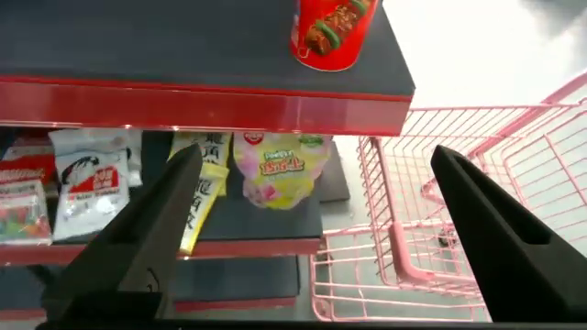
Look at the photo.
Operator: Give me the range from the camera to the red can seen at 332,27.
Robot: Approx. 23.4 cm.
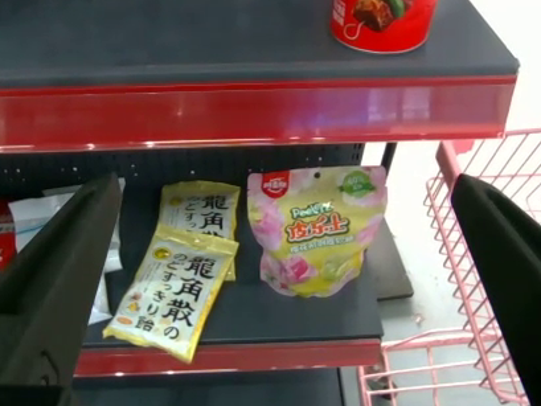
Operator: Give me the range from the camera to the surface at 388,381.
Robot: Approx. 102.2 cm.
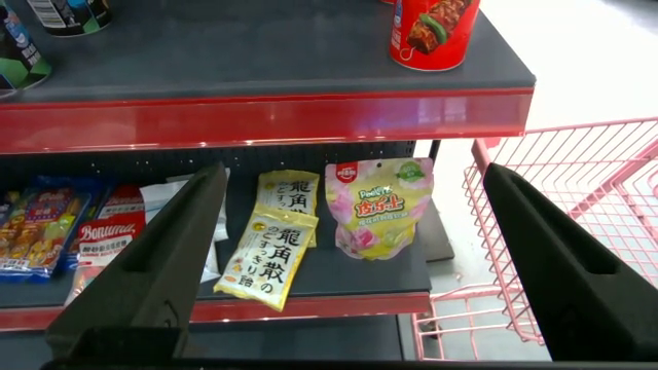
Operator: Give me the range from the camera to the pink-and-green packet seen at 380,206.
Robot: Approx. 56.8 cm.
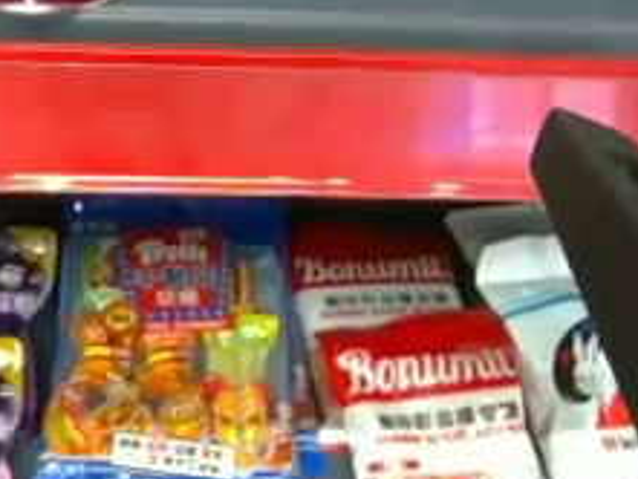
Operator: Give me the range from the camera to the surface at 590,76.
Robot: Approx. 25.7 cm.
